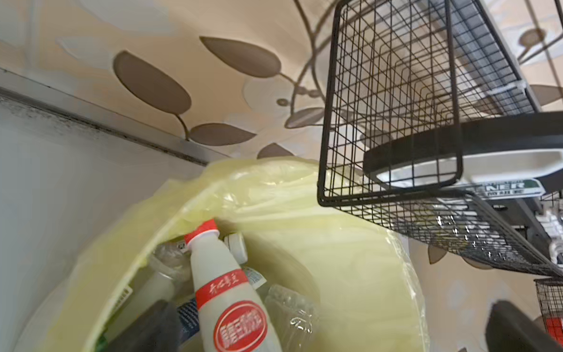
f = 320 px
estimated 3D distance, the spot at pixel (233, 106) to the bin at (372, 323) ... 28.8 cm
distance from camera to the bin at (372, 323) ... 31.2 cm
camera range to the red cap at (202, 229) ... 28.4 cm
